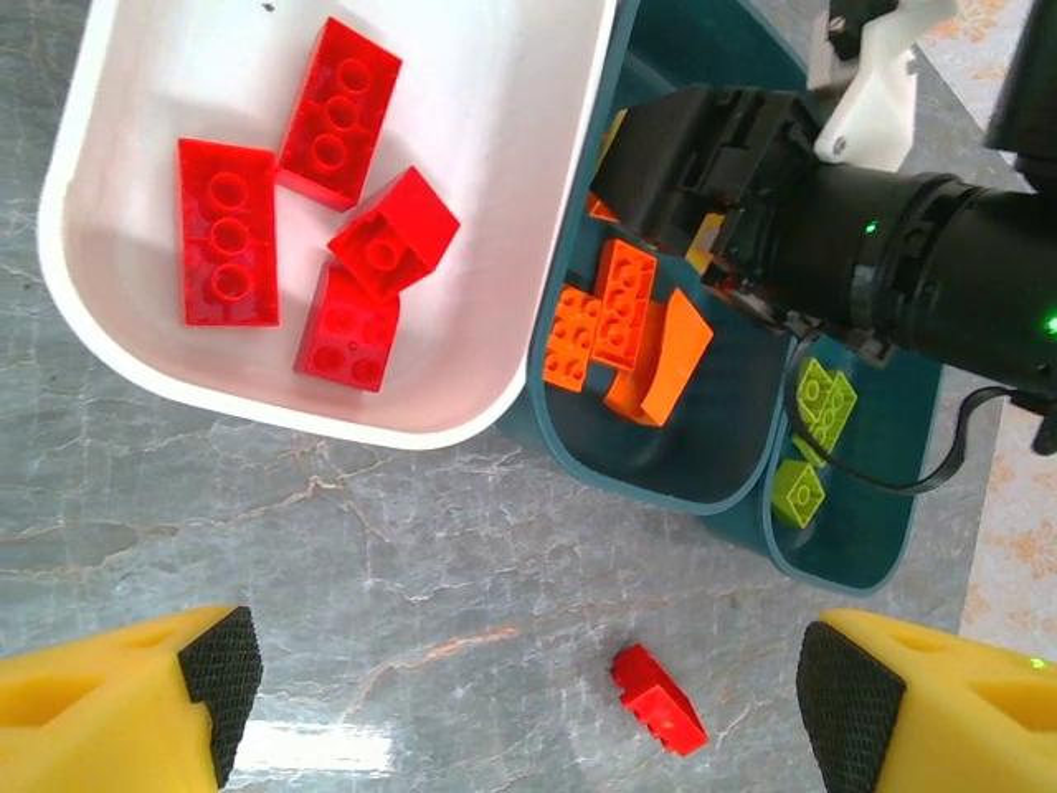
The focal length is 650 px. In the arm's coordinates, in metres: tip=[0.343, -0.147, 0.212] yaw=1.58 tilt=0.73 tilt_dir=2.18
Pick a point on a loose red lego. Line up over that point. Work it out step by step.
Loose red lego: at (658, 699)
Going straight down, the gripper lands at: (232, 464)
Offset right in the image ≈ 0.203 m
Offset up in the image ≈ -0.146 m
Image right, in the arm's axes = (cos(yaw), sin(yaw)) = (cos(1.58), sin(1.58)) = (-0.009, 1.000)
Image up, in the arm's axes = (-sin(yaw), cos(yaw)) = (-1.000, -0.009)
Move = offset right × image right + offset up × image up = 0.203 × (-0.009, 1.000) + (-0.146) × (-1.000, -0.009) = (0.144, 0.204) m
Target = tip + move = (0.343, -0.147) + (0.144, 0.204) = (0.487, 0.057) m
Distance to move = √(0.144² + 0.204²) = 0.250 m
Lined up to begin with (within 0.02 m)? 0.250 ≥ 0.02, so no
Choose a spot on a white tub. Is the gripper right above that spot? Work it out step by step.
White tub: at (497, 246)
Going straight down, the gripper lands at: (232, 464)
Offset right in the image ≈ 0.104 m
Offset up in the image ≈ 0.089 m
Image right, in the arm's axes = (cos(yaw), sin(yaw)) = (cos(1.58), sin(1.58)) = (-0.009, 1.000)
Image up, in the arm's axes = (-sin(yaw), cos(yaw)) = (-1.000, -0.009)
Move = offset right × image right + offset up × image up = 0.104 × (-0.009, 1.000) + 0.089 × (-1.000, -0.009) = (-0.090, 0.103) m
Target = tip + move = (0.343, -0.147) + (-0.090, 0.103) = (0.253, -0.044) m
Distance to move = √((-0.090)² + 0.103²) = 0.137 m
Lined up (within 0.02 m)? 0.137 ≥ 0.02, so no
